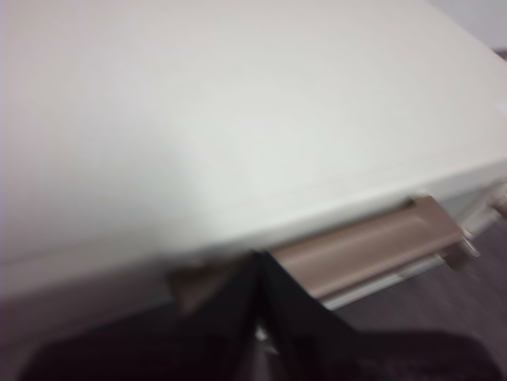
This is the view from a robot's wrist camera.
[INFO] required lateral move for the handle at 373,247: right
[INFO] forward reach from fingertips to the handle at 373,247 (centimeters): 3.1
